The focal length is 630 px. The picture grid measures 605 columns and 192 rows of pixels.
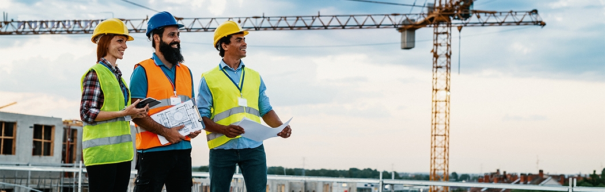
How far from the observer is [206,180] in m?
13.0

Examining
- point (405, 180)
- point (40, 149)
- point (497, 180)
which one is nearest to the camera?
point (405, 180)

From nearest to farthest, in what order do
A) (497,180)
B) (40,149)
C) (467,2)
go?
(40,149) < (467,2) < (497,180)

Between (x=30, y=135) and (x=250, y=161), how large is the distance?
25.3 m

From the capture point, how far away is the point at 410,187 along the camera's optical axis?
6359 millimetres

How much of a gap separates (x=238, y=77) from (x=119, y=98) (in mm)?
936

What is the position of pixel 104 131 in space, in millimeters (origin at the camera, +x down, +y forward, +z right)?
(166, 2904, -910)

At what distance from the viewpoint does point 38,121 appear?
27312mm

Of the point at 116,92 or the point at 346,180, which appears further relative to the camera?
the point at 346,180

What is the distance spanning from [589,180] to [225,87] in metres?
54.3

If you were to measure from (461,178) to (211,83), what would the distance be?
1866 inches

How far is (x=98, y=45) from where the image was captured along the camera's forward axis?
10.1 feet

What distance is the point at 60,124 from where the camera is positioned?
28672 millimetres

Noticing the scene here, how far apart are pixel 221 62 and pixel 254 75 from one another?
0.22m

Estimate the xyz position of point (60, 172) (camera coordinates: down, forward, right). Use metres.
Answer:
(3.10, 25.45, -9.76)

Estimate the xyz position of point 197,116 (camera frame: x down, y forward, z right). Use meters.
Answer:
(0.10, 3.20, -0.53)

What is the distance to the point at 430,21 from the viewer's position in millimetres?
46438

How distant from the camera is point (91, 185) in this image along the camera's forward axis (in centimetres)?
289

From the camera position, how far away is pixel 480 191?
56.5 m

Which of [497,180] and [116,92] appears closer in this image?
[116,92]

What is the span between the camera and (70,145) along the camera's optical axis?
31703mm

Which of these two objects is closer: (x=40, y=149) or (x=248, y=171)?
(x=248, y=171)

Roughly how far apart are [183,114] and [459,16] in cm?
4498
